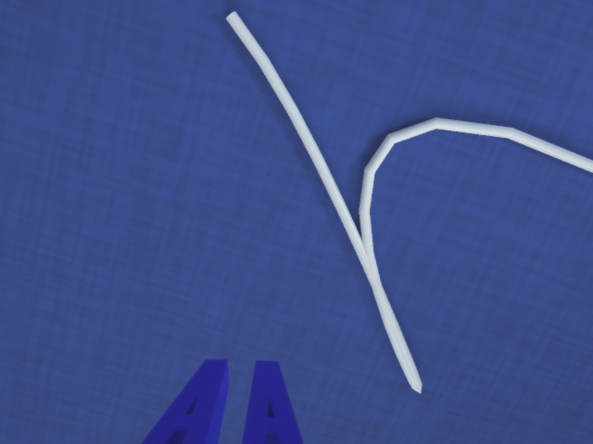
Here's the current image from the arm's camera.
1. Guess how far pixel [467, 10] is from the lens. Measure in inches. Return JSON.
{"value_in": 7.8}
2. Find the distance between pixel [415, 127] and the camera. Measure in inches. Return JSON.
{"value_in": 8.2}
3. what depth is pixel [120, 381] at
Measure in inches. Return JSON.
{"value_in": 9.9}
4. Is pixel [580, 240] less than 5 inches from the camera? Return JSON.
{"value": false}
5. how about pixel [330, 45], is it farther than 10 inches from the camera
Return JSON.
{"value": false}
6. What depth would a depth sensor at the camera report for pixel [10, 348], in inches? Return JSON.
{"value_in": 9.8}
